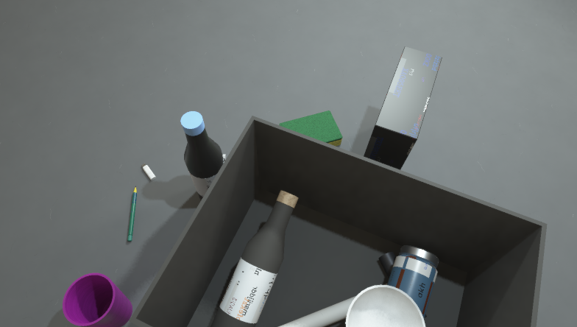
How far is the point at (498, 178) from me, looking through this camera?
A. 1.511 m B. 0.765 m

B

camera to the bottle at (200, 152) distance pls
A. 0.577 m B. 0.342 m

A

How far does the point at (110, 199) lie from the point of view of this shot?
A. 6.324 m B. 1.490 m C. 0.723 m D. 3.070 m

C

